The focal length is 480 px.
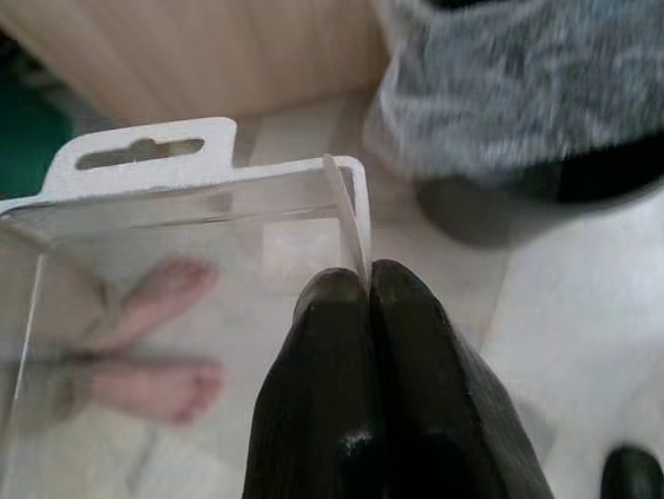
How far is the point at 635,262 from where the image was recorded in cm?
67.9

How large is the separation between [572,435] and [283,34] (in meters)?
0.612

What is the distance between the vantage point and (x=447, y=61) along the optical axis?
47.5 centimetres

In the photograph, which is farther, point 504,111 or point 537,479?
point 504,111

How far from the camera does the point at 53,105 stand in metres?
0.892

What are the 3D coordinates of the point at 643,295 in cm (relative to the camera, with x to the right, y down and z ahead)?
(42.9, 6.3, 66.7)

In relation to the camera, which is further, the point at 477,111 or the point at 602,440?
the point at 602,440

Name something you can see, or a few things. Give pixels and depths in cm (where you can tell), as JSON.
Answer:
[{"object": "clear plastic blister pack", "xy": [166, 273]}, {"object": "lined rubbish bin", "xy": [556, 106], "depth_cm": 45.5}]

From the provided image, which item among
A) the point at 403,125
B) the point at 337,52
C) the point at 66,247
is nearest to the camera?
the point at 66,247

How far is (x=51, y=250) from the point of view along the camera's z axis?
14.1 cm

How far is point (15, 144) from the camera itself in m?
0.843

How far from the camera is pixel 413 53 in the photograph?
1.571ft

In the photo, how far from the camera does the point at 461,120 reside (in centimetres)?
45.8

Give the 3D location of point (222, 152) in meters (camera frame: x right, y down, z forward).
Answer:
(-0.029, -0.026, 0.128)

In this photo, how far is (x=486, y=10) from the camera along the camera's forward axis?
1.606ft

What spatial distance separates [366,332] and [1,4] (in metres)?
0.498

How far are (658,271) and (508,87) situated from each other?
0.400m

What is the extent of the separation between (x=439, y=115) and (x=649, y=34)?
21.1 centimetres
